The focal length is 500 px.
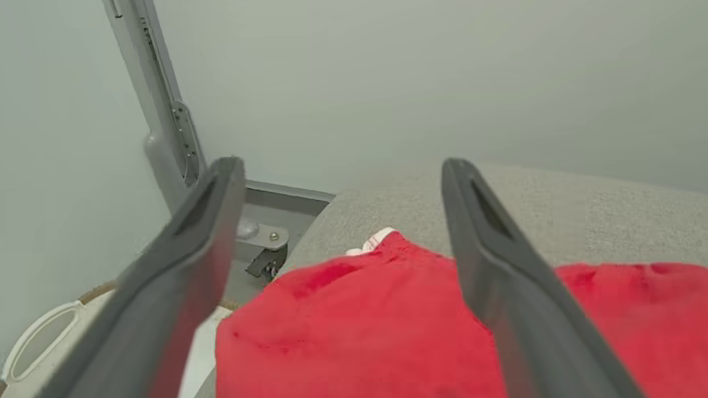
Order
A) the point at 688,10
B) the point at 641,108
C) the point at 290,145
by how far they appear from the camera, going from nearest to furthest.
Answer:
the point at 688,10
the point at 641,108
the point at 290,145

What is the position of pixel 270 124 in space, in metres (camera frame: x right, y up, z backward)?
(-0.142, 0.126, -0.814)

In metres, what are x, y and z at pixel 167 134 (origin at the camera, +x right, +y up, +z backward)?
(-0.311, 0.108, -0.797)

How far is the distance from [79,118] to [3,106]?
0.345 feet

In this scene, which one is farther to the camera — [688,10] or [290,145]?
[290,145]

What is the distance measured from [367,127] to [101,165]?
0.392 m

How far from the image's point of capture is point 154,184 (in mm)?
783

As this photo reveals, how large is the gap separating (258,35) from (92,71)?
9.46 inches

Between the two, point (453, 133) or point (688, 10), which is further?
point (453, 133)

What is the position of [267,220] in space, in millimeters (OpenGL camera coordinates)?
(-159, -39, -893)

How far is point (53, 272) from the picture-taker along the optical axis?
63.2 cm

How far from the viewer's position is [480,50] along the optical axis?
621 mm

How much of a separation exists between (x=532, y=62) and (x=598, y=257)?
1.142 ft

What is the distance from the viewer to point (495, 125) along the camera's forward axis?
675 millimetres

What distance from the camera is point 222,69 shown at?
2.553 feet

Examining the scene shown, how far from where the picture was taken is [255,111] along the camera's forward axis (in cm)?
80.8

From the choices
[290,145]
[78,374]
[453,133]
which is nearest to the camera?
[78,374]

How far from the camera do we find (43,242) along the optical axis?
0.609m

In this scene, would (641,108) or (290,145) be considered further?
(290,145)

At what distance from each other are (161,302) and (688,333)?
0.157 m

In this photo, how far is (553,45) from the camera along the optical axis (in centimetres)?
58.7

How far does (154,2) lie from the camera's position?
0.740m

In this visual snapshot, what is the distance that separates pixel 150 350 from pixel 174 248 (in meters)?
0.018
